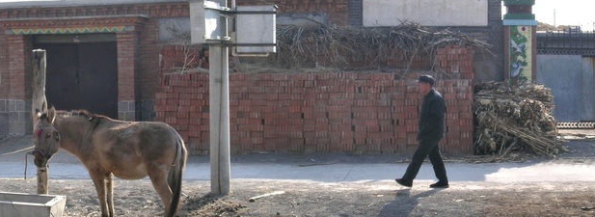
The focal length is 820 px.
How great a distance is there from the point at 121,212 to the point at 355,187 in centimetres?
334

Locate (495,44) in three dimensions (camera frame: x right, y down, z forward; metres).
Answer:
(4.32, -1.40, 18.33)

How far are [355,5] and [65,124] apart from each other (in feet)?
34.5

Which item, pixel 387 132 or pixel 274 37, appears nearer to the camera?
pixel 274 37

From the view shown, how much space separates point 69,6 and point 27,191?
8.94m

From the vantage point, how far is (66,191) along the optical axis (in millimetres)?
11160

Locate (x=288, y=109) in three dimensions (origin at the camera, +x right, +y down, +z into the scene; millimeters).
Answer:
(-171, 19, 16036)

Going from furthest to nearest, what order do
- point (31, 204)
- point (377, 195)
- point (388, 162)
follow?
1. point (388, 162)
2. point (377, 195)
3. point (31, 204)

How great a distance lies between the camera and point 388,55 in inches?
677

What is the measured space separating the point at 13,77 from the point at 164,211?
476 inches

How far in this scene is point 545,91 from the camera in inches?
660

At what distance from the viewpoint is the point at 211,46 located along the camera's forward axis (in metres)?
10.4

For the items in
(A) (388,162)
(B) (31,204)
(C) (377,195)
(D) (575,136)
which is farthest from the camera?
(D) (575,136)

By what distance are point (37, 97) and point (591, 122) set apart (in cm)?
1348

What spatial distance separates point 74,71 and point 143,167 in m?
12.2

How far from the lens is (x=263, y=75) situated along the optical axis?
16037mm

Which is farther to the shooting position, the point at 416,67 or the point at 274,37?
the point at 416,67

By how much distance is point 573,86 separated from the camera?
1878cm

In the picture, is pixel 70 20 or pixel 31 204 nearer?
pixel 31 204

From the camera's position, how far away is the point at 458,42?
1689 cm

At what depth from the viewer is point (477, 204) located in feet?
31.3

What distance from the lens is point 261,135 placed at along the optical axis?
16.1 m

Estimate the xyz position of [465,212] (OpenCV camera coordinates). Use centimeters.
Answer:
(185, 115, 925)
